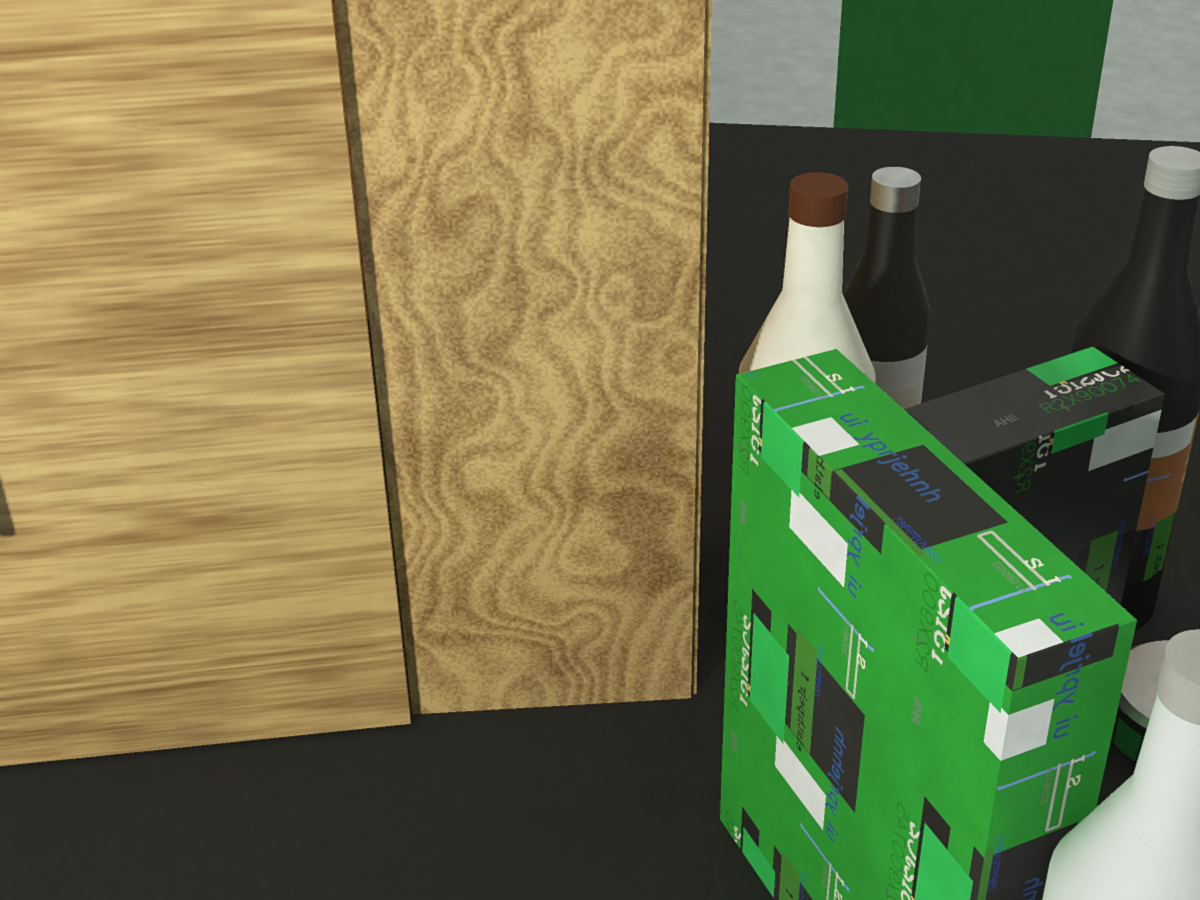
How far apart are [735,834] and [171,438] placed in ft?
1.182

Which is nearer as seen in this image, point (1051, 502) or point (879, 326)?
point (1051, 502)

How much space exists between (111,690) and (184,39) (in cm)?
38.1

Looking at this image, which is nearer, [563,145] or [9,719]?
[563,145]

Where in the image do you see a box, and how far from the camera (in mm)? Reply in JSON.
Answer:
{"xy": [899, 657], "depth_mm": 664}

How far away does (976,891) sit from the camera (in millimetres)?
653

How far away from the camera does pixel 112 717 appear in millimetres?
932

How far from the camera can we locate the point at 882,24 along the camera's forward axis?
2686 millimetres

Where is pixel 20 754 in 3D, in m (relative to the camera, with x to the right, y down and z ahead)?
(-0.327, 0.172, 0.939)

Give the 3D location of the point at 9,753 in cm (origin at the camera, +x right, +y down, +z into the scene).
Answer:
(-33.3, 17.1, 93.7)

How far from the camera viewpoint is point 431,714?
975mm

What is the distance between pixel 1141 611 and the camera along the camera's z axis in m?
1.019

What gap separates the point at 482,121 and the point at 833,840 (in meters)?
0.370

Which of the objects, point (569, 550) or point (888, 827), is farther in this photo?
point (569, 550)

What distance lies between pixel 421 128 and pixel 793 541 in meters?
0.256

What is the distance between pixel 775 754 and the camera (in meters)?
0.808

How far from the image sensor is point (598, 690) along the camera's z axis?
974 millimetres

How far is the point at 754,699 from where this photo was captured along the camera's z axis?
81.5 cm
